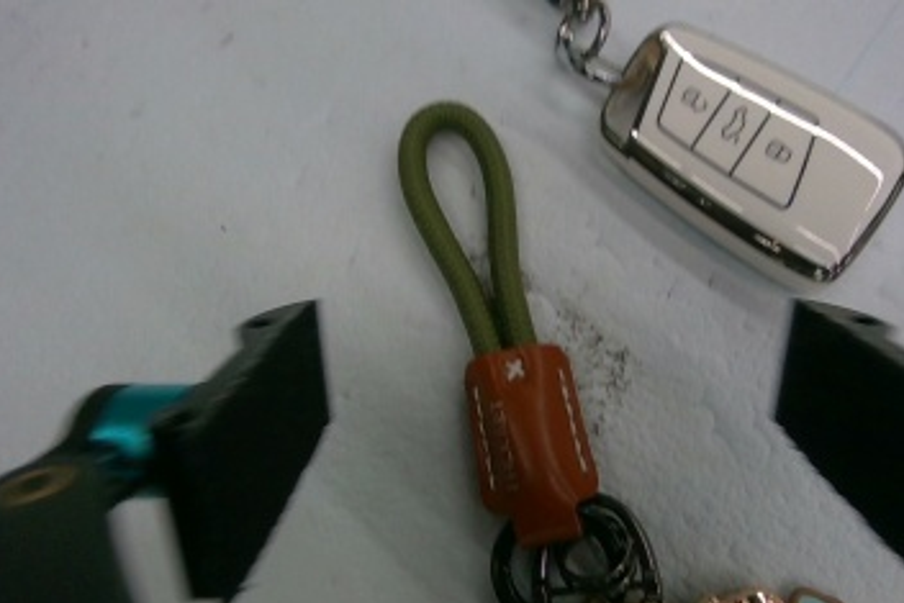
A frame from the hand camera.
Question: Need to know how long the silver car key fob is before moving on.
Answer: close to 0.064m

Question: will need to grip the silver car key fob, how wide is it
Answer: Close to 0.040m.

